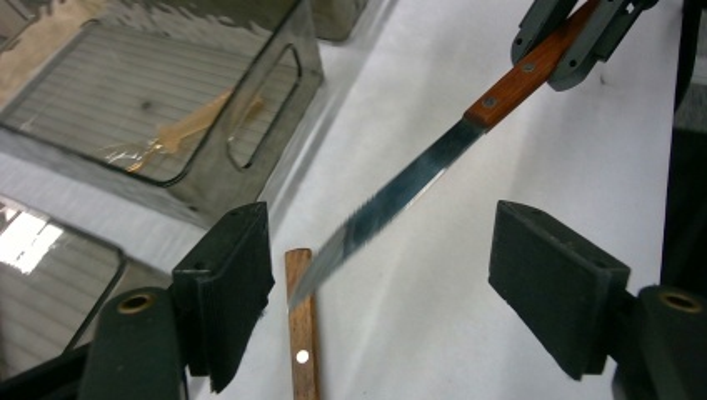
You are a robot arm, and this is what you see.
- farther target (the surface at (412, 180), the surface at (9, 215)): the surface at (9, 215)
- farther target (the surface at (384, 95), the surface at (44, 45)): the surface at (44, 45)
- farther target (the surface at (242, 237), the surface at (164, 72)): the surface at (164, 72)
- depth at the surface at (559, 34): 16.7 centimeters
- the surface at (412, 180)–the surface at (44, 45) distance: 37.1 centimeters
